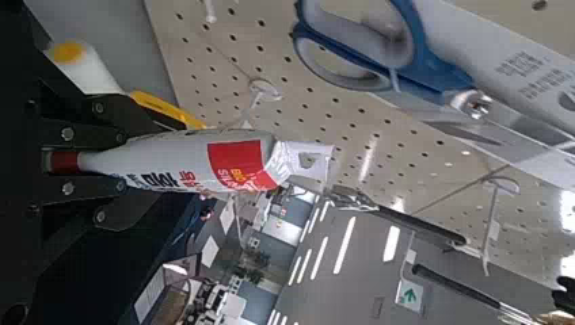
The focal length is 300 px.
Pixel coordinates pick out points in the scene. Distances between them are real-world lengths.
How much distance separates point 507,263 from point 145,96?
1.979ft

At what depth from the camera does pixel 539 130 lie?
0.141m

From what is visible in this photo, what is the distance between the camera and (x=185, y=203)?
1554 millimetres

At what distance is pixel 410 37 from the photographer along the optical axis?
0.123m

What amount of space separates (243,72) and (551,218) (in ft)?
1.290

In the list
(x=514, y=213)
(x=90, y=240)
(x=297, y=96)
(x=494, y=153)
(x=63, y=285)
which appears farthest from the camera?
(x=90, y=240)

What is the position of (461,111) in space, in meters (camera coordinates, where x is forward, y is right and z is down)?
(0.150, 0.088, -0.028)

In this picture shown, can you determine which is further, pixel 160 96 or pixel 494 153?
pixel 160 96

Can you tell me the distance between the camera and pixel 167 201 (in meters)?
1.567

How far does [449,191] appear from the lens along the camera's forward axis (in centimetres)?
37.1

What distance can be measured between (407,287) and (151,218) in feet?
7.385

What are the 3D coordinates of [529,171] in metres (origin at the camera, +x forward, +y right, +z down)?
(0.177, 0.146, 0.003)

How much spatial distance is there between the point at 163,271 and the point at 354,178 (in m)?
1.450

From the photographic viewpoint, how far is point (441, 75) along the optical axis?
133 mm

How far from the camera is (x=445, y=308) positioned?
2290 millimetres

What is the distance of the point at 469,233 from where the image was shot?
45.1 cm

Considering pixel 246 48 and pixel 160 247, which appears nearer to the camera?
pixel 246 48

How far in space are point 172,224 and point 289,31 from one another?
1438mm

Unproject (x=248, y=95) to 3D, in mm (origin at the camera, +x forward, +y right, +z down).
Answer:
(356, -49, -85)

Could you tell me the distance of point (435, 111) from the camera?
0.161 m

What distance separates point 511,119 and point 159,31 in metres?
0.330

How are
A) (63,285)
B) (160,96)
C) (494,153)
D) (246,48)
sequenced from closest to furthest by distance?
(494,153), (246,48), (160,96), (63,285)

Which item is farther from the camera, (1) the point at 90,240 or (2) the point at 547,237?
(1) the point at 90,240
